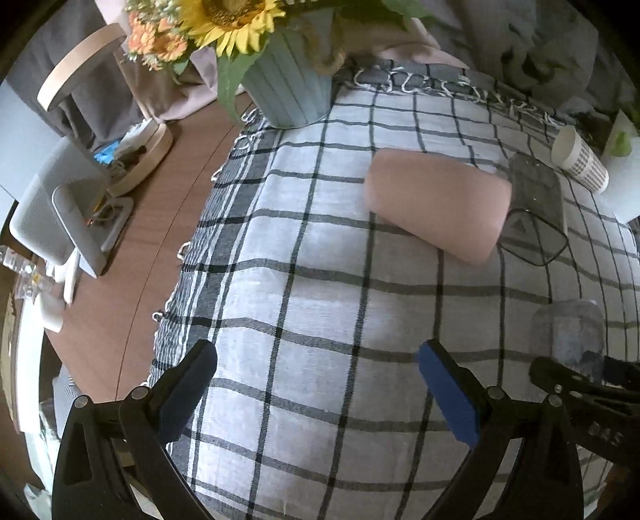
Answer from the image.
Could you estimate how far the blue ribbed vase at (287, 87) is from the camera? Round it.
About 9 inches
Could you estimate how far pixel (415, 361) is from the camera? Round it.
About 6 inches
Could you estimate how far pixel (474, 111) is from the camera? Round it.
About 10 inches
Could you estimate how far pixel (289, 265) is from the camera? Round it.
About 8 inches
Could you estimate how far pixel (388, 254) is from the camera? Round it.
About 8 inches
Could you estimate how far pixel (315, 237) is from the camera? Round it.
About 8 inches
